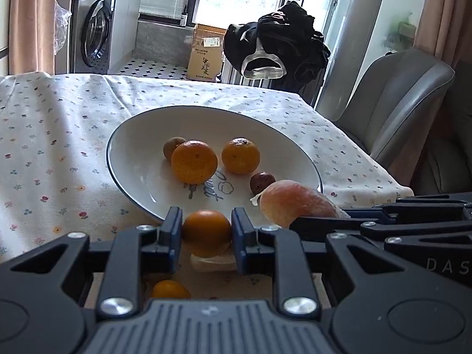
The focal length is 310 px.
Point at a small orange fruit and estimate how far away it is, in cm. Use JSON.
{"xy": [194, 162], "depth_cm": 29.2}
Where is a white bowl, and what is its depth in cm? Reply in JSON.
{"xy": [140, 170], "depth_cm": 29.9}
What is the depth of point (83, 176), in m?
0.281
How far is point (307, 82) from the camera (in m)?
1.222
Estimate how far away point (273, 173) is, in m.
0.338
